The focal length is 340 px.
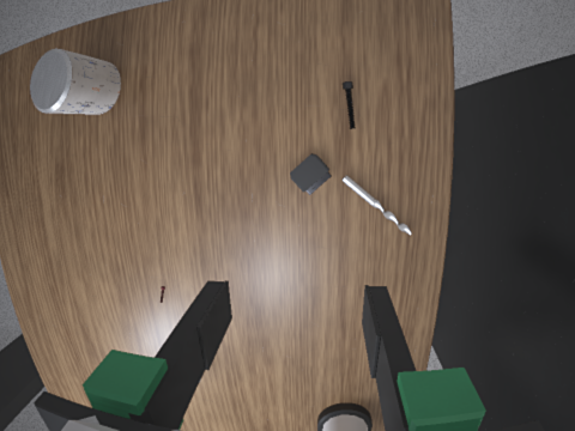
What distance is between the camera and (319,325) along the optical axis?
1.461 ft

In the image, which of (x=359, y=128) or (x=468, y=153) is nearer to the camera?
(x=359, y=128)

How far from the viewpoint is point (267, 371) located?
18.66 inches

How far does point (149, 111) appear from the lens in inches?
15.89

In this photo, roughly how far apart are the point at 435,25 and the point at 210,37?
0.277 meters

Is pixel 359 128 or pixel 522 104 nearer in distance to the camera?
pixel 359 128

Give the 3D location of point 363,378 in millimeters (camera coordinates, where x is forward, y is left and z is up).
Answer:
(460, -110, -247)

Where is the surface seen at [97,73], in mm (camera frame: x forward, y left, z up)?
(342, 233, 168)

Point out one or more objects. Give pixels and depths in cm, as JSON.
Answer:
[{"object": "plug", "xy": [310, 174], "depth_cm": 38.8}, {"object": "can", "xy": [73, 84], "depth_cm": 30.4}, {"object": "bolt", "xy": [350, 102], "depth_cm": 36.7}]

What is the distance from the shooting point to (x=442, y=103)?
1.184 feet

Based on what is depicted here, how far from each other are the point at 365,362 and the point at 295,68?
40.8 centimetres

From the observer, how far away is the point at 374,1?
342 millimetres

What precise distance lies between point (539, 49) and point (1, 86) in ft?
5.912

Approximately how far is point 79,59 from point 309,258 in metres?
0.372

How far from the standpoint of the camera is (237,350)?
0.470 meters

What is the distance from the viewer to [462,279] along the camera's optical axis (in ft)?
3.503

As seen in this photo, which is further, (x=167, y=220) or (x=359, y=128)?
(x=167, y=220)

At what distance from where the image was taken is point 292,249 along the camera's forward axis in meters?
0.424
